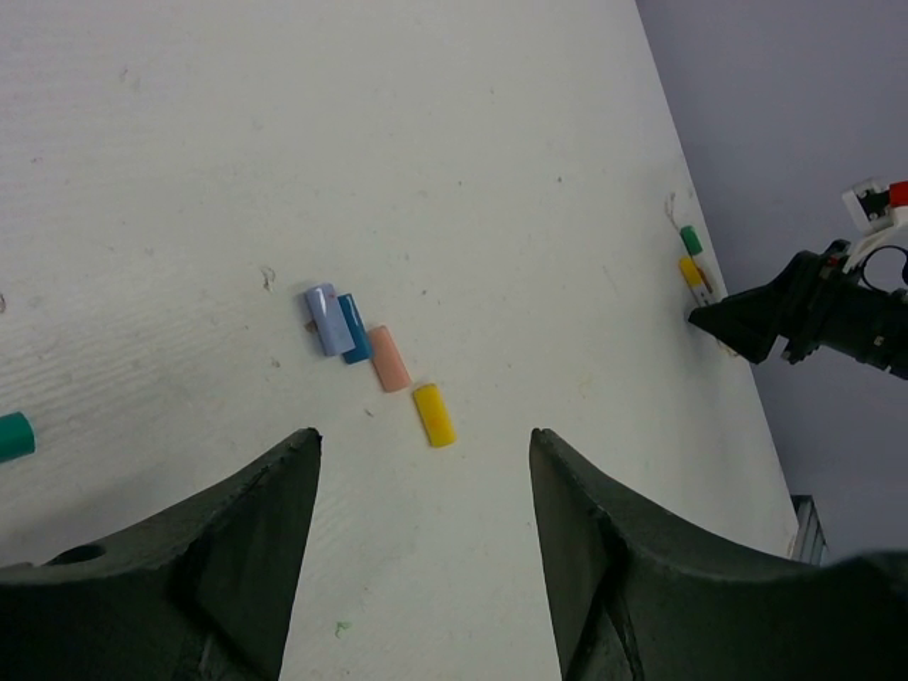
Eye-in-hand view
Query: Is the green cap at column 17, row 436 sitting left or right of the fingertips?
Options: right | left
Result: left
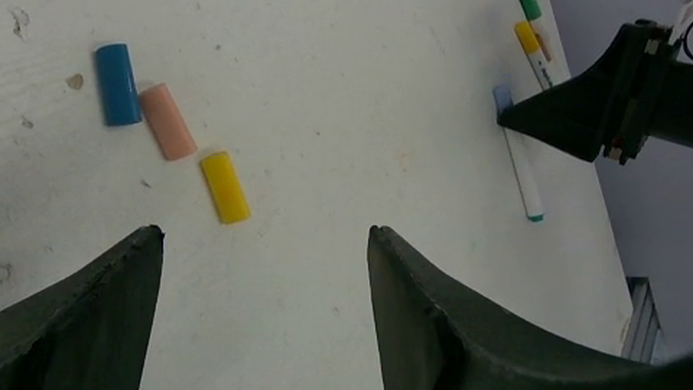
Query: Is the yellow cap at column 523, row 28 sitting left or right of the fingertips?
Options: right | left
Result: right
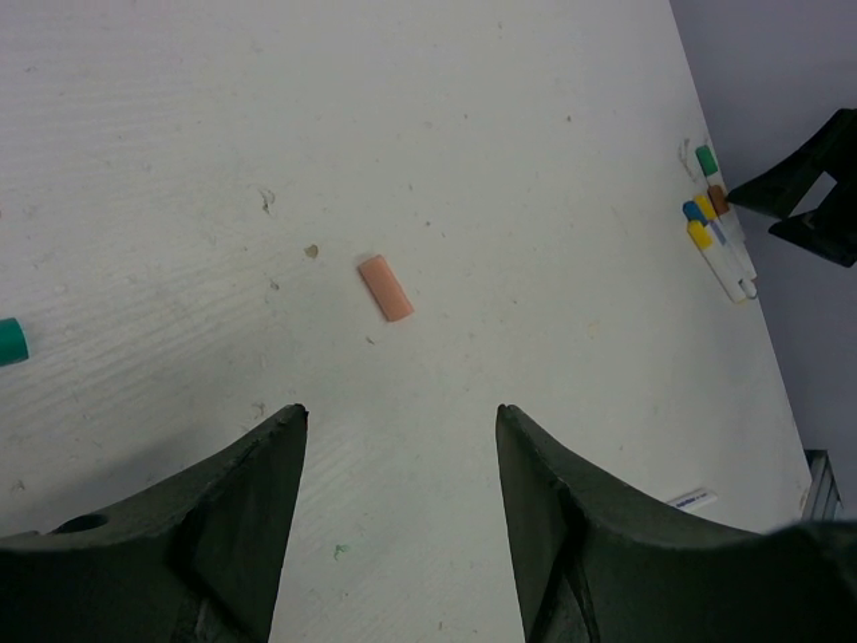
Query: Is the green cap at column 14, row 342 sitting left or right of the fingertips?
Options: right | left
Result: left
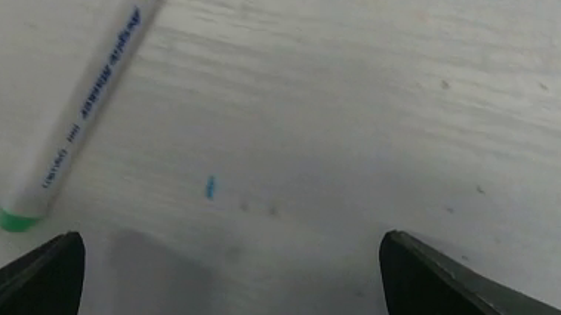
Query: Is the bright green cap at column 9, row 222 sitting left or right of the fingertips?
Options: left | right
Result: left
